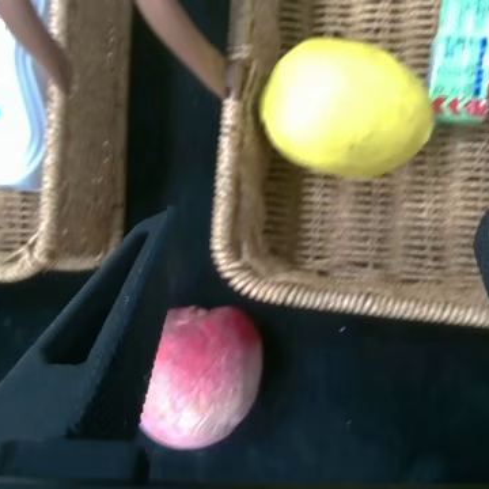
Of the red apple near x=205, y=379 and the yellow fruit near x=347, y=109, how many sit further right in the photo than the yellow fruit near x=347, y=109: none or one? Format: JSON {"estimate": "none"}
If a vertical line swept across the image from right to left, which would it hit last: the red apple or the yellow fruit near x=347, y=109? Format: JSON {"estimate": "the red apple"}
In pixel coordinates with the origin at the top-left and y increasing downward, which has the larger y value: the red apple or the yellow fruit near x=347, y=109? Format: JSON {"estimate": "the red apple"}
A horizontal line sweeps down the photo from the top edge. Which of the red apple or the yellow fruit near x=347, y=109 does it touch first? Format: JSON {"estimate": "the yellow fruit"}
